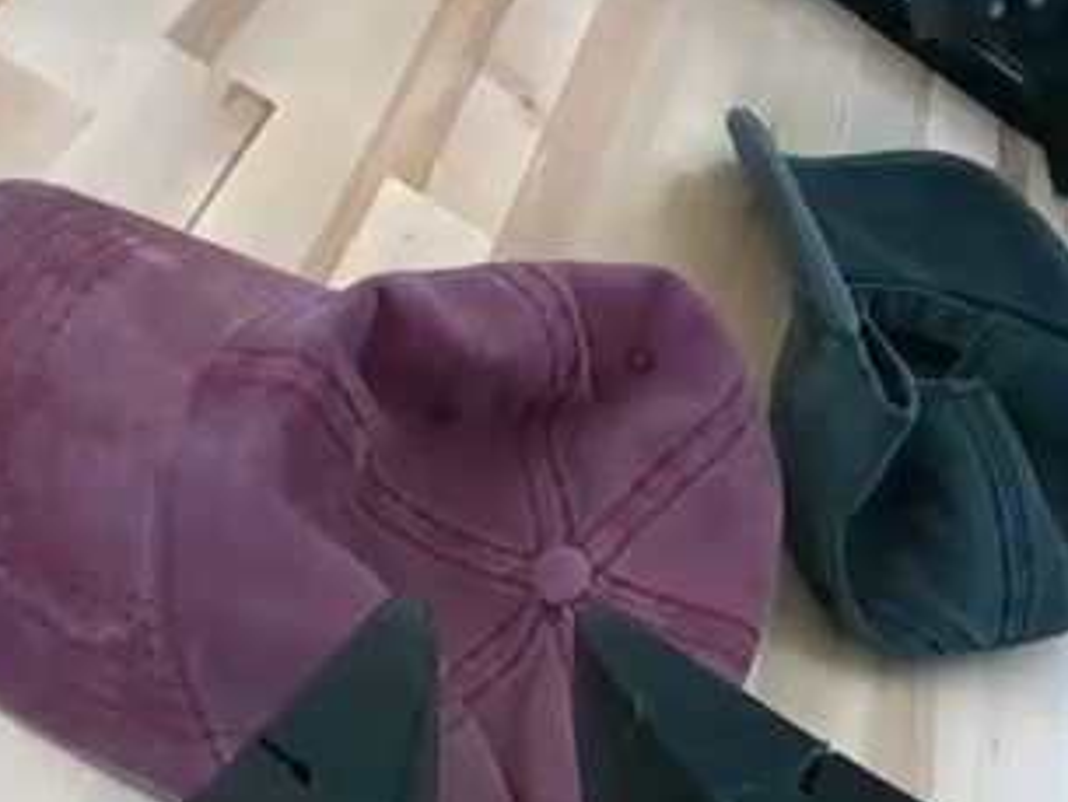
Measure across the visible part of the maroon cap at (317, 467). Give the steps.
True span ≈ 14.7 cm
Edge pixels: (138, 781), (430, 270)
Span in the image = √((430 - 138)² + (781 - 270)²) = 589 px
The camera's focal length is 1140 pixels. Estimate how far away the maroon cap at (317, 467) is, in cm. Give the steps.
Depth = focal length · true span / span in the image = 1140 · 14.7 / 589 = 28.5 cm
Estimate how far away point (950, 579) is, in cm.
40.9
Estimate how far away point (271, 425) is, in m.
0.276
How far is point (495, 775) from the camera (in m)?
0.301
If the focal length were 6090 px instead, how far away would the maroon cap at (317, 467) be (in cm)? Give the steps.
Depth = focal length · true span / span in the image = 6090 · 14.7 / 589 = 152.0 cm
